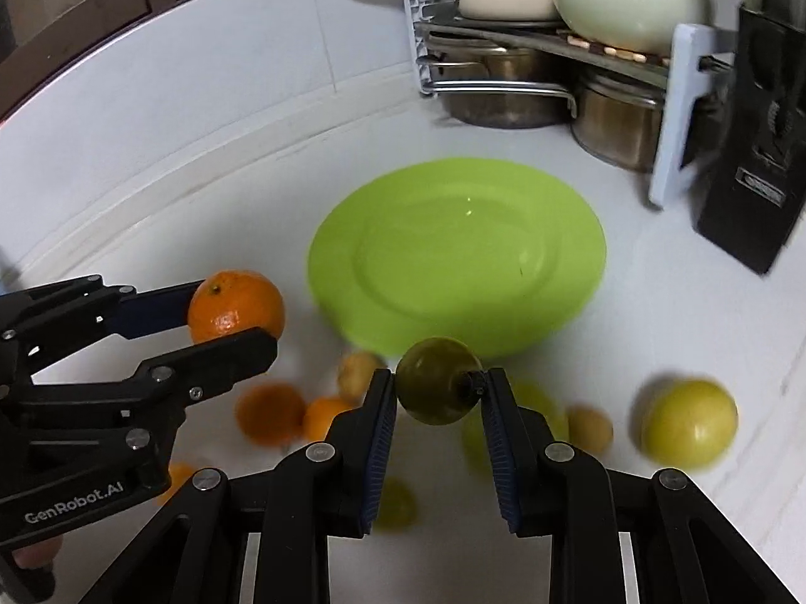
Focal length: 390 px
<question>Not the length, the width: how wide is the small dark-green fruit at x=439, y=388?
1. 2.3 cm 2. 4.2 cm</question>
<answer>1</answer>
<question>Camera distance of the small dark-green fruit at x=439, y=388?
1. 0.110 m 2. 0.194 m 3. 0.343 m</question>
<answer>1</answer>
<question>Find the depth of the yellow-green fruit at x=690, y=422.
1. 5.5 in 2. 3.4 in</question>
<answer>1</answer>
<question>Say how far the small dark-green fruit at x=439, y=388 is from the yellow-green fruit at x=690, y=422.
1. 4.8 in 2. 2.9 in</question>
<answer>1</answer>
